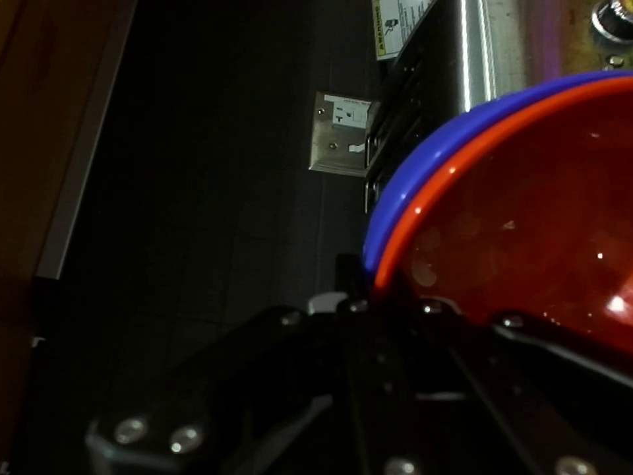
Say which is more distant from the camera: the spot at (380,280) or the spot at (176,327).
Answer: spot at (176,327)
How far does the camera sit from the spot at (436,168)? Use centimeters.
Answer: 13.6
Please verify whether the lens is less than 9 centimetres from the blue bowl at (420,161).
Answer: No
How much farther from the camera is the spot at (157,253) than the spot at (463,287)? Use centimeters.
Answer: 28.6
